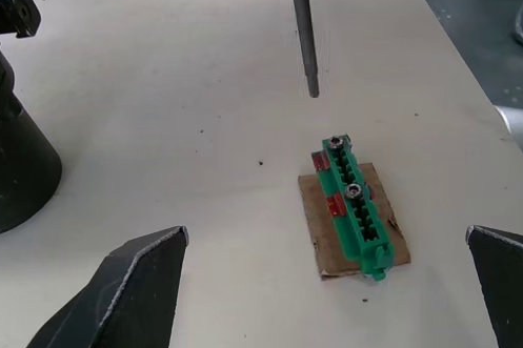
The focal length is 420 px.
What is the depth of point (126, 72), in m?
0.189
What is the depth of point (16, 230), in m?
0.143
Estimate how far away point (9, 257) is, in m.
0.137
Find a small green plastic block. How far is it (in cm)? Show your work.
Pixel: (361, 230)
Edges: (333, 217), (372, 202)
Span in the image = √((372 − 333)² + (217 − 202)²) = 42 px
True span ≈ 1.3 cm
Distance from the camera = focal length × true span / span in the image = 420 × 1.3 / 42 = 13.0 cm
